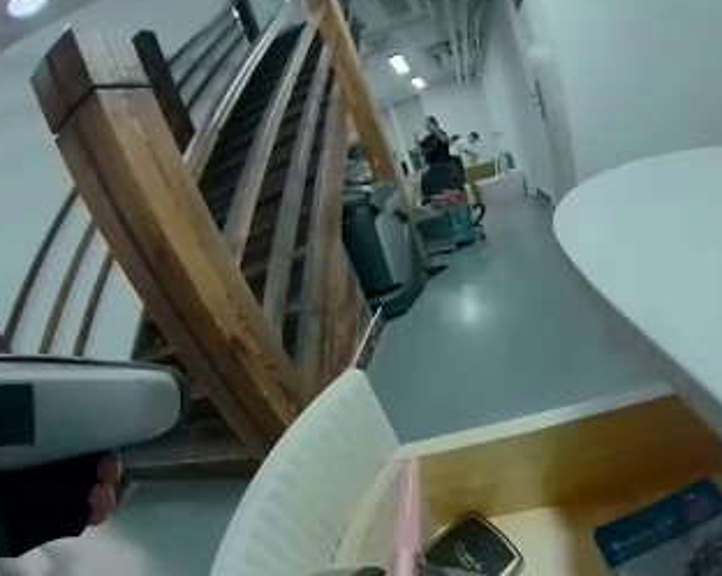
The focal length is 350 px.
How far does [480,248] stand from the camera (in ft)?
9.462

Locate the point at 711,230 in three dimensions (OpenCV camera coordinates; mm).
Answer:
(135, -34, 105)

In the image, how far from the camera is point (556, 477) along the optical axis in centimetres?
21.3

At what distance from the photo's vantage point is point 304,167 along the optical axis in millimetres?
1429

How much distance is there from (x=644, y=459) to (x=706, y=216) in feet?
0.619

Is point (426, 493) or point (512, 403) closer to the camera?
point (426, 493)

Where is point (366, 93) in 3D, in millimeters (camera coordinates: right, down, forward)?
(17, -1359, 2462)

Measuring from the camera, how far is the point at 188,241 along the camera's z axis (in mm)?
708

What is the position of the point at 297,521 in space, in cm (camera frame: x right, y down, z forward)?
(-3.8, 12.3, 16.1)

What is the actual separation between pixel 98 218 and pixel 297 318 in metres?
0.825

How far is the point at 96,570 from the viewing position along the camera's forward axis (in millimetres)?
1059

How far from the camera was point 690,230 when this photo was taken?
0.110 metres

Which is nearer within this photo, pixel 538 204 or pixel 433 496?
pixel 433 496

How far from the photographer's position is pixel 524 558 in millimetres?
193

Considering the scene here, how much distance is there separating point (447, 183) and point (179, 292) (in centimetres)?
386.2

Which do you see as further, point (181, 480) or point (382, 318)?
point (382, 318)

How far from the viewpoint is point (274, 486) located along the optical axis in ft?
0.523

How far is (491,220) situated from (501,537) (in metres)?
3.778

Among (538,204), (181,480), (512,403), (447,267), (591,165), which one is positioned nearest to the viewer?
(512,403)

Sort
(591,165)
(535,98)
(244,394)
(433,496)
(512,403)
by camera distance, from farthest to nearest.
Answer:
(535,98), (591,165), (512,403), (244,394), (433,496)

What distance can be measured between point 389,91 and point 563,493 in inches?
217.32

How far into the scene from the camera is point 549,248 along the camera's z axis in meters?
2.383

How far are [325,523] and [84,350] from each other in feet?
7.128
